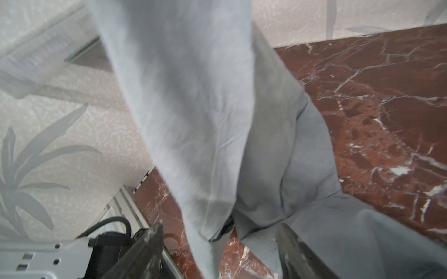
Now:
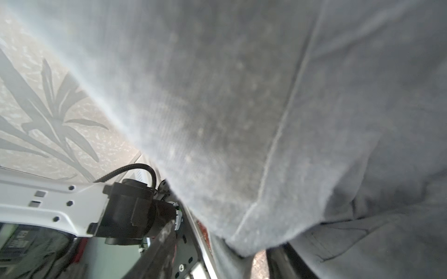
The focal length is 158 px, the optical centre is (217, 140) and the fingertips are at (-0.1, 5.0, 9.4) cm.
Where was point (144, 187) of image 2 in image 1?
[125, 236]
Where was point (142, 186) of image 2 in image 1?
[123, 235]
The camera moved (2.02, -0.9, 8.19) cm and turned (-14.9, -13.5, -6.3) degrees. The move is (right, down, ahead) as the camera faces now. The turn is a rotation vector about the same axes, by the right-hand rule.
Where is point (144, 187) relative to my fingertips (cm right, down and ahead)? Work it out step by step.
Match in image 1: (125, 236)
Lens distortion: small
Without the rotation = (125, 236) rotated by (14.9, 13.5, 6.3) degrees = (170, 174)
Disparity in x = 170 - 144 = 26 px
Pixels from centre = 170 - 217 = -47 px
Depth = (focal length * move right - pixels from centre * move ahead) / disparity = (158 * 2.02 - (-47) * 8.19) / 26 = (319.16 - (-384.93)) / 26 = 704.09 / 26 = 27.1 cm
Right of the camera: about -12.6 cm
Down from the camera: about 7.6 cm
Offset = (right, down, depth) - fingertips = (-12.6, 7.6, 27.1) - (-0.1, 5.0, 9.4) = (-12.5, 2.6, 17.7) cm
Is that point where the fingertips would close? no
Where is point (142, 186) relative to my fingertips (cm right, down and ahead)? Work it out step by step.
Match in image 1: (123, 235)
Lens distortion: small
Without the rotation = (123, 235) rotated by (14.9, 13.5, 6.3) degrees = (169, 173)
Disparity in x = 169 - 142 = 27 px
Pixels from centre = 169 - 217 = -48 px
Depth = (focal length * move right - pixels from centre * move ahead) / disparity = (158 * 2.02 - (-48) * 8.19) / 27 = (319.16 - (-393.12)) / 27 = 712.28 / 27 = 26.4 cm
Right of the camera: about -12.6 cm
Down from the camera: about 7.2 cm
Offset = (right, down, depth) - fingertips = (-12.6, 7.2, 26.4) - (-0.1, 5.0, 9.4) = (-12.5, 2.2, 17.0) cm
Is that point where the fingertips would close? no
